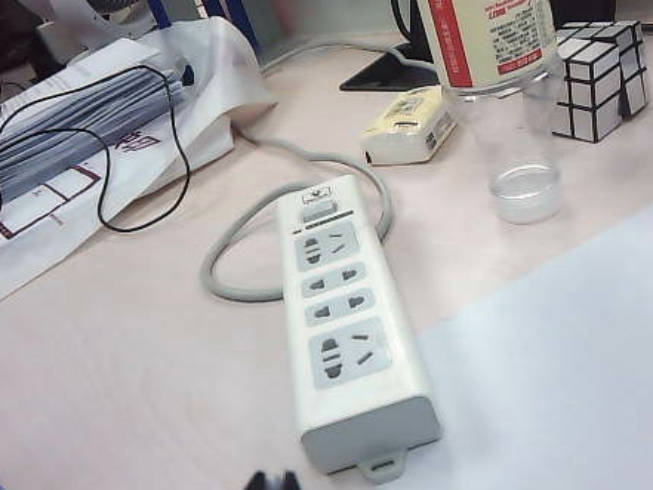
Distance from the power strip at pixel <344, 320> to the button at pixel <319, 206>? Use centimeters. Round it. 11
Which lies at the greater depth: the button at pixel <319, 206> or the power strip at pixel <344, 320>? button
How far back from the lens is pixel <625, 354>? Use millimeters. 290
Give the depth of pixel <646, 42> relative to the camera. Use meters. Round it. 0.54
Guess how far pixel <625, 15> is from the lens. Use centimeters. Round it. 60
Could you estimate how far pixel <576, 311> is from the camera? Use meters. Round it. 0.32
